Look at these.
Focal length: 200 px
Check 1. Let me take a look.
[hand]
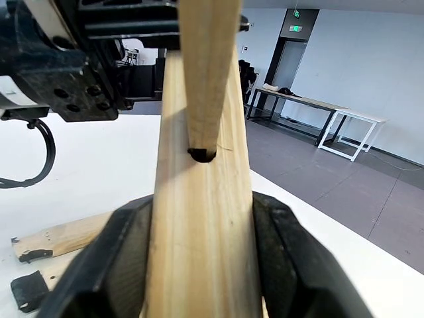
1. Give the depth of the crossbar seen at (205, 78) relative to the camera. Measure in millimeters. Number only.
55
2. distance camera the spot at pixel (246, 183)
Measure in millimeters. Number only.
89
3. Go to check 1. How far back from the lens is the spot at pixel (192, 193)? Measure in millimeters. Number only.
84
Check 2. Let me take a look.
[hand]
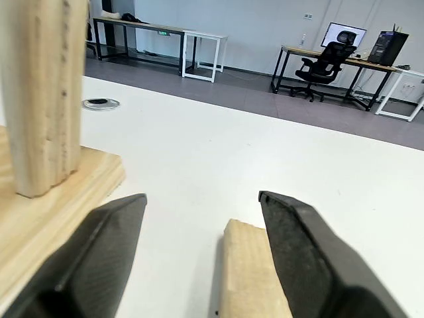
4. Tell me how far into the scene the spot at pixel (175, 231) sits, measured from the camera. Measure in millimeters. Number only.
155
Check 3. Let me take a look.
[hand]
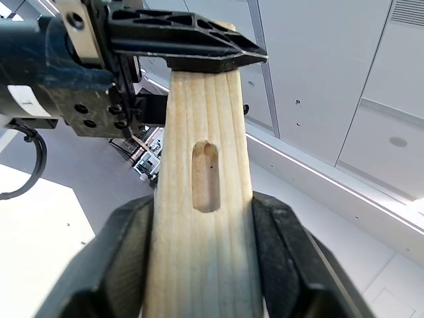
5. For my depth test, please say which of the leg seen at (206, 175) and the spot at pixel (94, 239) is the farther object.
leg seen at (206, 175)
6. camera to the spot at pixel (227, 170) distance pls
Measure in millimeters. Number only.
91
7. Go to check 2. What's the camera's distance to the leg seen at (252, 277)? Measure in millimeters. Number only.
116
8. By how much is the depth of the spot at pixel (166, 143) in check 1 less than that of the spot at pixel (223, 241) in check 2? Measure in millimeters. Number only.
59
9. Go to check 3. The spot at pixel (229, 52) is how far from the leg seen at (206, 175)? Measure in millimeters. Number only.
70
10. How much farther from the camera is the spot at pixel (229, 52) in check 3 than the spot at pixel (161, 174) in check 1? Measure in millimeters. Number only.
23
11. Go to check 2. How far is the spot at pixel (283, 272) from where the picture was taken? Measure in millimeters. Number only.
74
